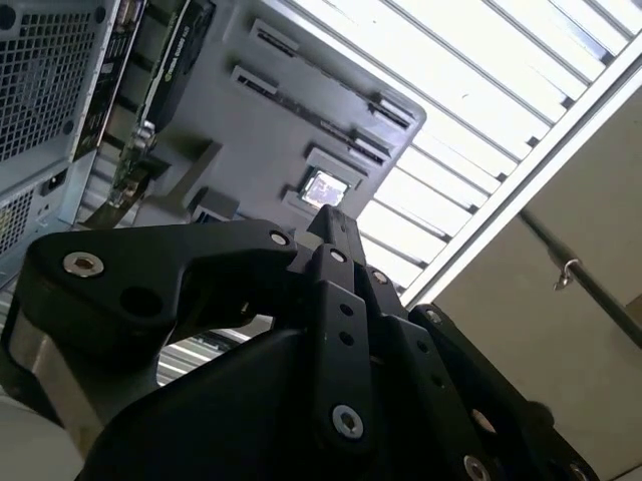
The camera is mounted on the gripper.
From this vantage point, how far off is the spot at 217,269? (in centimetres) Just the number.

9.4

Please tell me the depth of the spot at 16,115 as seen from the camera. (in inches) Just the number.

8.6

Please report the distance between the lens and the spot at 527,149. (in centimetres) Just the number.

36.1

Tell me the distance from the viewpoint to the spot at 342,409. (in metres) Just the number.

0.064

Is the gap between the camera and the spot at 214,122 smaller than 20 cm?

No

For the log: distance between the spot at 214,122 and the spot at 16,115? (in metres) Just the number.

0.150

